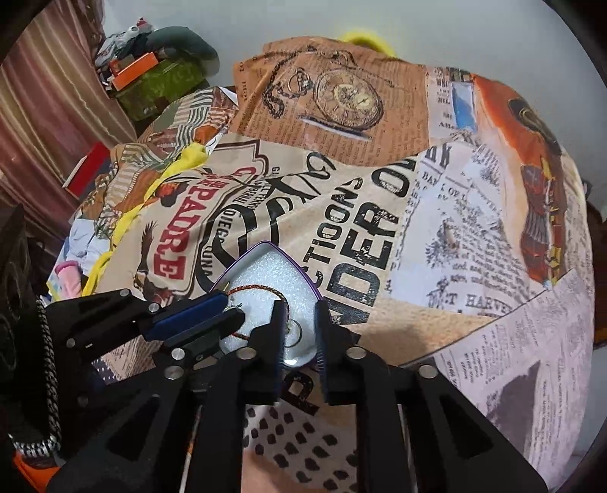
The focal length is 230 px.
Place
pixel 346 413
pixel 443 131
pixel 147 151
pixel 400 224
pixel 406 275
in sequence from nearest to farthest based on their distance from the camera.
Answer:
pixel 346 413
pixel 406 275
pixel 400 224
pixel 443 131
pixel 147 151

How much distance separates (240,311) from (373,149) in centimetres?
32.1

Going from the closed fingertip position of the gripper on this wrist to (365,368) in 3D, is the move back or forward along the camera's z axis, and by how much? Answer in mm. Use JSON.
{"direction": "back", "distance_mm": 60}

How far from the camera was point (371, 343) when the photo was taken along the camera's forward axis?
0.161m

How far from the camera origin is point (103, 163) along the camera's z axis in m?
0.674

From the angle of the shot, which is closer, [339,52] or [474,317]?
[474,317]

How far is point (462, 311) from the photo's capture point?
13.9 cm

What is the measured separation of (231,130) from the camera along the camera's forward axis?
35.7cm

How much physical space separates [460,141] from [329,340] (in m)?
0.302

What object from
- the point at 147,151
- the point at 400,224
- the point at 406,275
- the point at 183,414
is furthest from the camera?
the point at 147,151

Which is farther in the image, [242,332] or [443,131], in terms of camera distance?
[443,131]

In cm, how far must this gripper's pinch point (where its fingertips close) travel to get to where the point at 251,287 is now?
6.7

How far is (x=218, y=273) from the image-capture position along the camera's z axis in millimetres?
213

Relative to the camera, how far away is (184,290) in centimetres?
21.8

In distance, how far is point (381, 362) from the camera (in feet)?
0.235

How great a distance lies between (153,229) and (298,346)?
0.204 m

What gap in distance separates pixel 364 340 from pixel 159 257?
8.31 inches

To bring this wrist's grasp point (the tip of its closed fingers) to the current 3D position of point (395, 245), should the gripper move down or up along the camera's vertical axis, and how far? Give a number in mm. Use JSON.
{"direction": "up", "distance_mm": 41}

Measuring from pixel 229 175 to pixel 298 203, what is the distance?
0.540ft

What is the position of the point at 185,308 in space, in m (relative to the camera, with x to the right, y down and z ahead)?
(-0.064, 0.033, 0.123)

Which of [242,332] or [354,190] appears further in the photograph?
[354,190]

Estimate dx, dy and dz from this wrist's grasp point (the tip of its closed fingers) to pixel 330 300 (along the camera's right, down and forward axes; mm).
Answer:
(26, 4, 56)

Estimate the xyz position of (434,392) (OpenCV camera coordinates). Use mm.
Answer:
(44, 45, 55)

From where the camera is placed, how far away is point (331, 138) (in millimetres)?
336

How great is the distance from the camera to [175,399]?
2.13 inches

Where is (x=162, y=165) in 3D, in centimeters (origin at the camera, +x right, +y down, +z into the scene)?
(-44.2, -28.4, 64.8)

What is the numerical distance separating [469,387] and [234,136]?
44.5 centimetres
